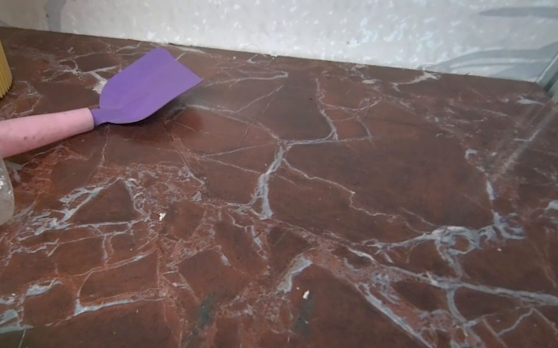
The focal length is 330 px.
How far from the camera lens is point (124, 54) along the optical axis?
353mm

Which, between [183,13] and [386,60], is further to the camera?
[386,60]

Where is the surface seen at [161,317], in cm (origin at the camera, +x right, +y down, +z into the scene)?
(-6.3, 7.3, 16.5)

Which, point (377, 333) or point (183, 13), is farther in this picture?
point (183, 13)

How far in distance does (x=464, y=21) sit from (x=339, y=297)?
1.163 ft

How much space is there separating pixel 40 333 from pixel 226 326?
9.8 cm

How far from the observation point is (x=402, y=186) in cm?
27.8

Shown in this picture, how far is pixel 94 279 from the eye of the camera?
0.171 m

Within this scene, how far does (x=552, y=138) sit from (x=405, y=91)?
124 mm

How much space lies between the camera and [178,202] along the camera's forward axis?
0.730ft

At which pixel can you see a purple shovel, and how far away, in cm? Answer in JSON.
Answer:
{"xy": [148, 87], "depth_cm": 27.6}

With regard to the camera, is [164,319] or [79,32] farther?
[79,32]

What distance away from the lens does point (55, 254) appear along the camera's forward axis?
0.175m

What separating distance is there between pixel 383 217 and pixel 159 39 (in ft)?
1.106

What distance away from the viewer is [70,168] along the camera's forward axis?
0.224 meters

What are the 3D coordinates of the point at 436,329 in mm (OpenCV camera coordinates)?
(83, 80, 197)

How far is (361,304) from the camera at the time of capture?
0.649ft

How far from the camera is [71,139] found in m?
0.246
